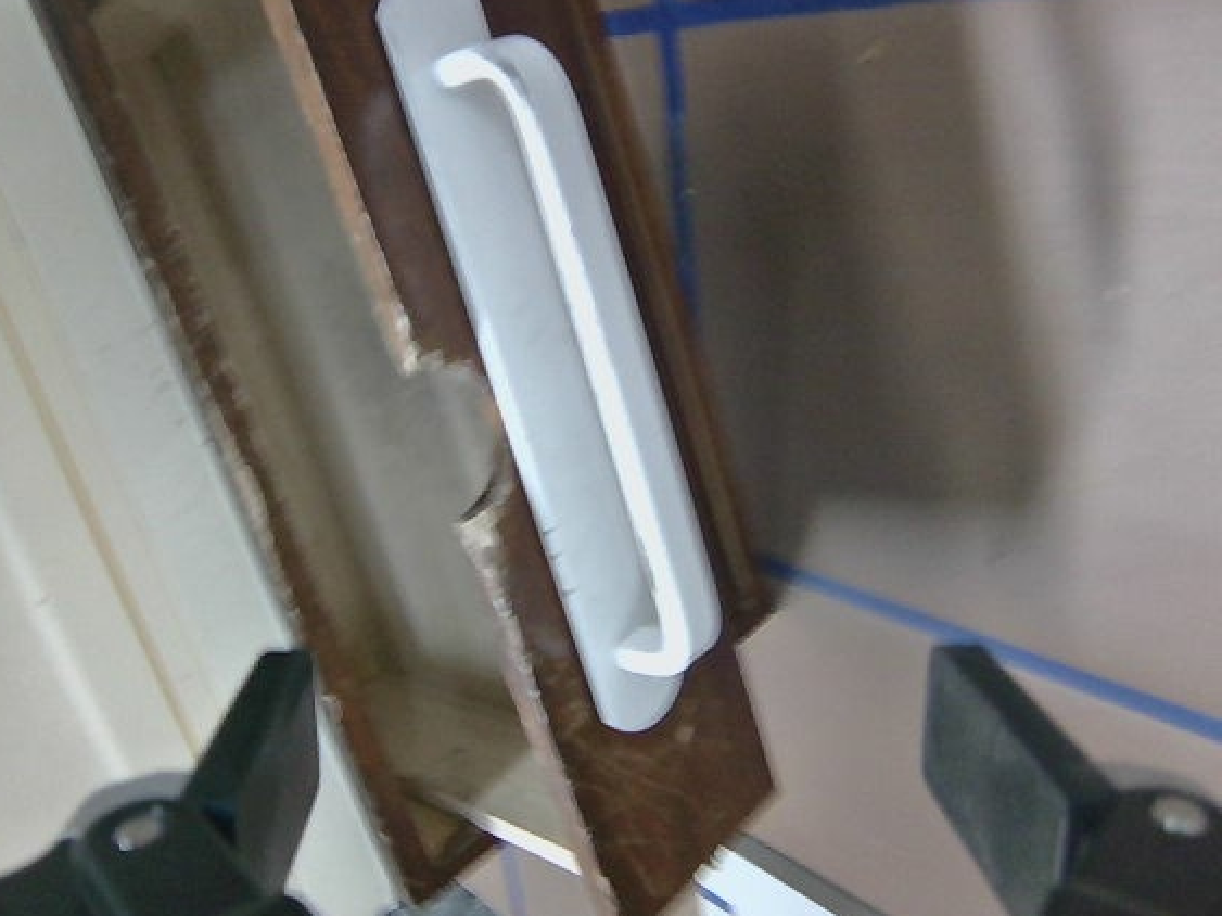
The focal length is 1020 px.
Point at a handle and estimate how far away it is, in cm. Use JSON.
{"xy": [515, 187], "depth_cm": 25.1}
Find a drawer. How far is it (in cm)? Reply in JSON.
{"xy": [211, 18], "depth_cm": 30.2}
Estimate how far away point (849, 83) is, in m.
0.34
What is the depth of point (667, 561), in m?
0.25
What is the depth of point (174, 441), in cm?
30.4
